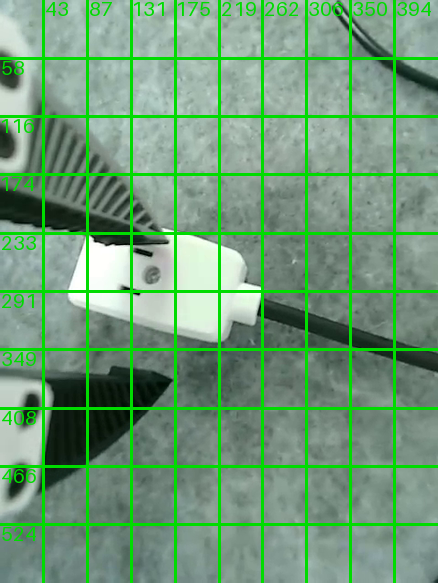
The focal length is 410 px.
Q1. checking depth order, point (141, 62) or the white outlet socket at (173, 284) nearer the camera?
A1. the white outlet socket at (173, 284)

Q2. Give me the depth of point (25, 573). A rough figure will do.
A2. ~13 centimetres

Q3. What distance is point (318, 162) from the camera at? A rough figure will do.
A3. ~12 centimetres

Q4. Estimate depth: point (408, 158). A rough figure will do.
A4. ~11 centimetres

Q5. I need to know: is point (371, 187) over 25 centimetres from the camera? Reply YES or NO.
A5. NO

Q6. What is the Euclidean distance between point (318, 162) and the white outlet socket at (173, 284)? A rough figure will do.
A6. ~5 centimetres

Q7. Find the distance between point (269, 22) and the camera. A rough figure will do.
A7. ~12 centimetres

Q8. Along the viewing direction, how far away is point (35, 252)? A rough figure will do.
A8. ~13 centimetres

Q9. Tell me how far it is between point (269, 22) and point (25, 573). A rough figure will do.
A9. ~19 centimetres

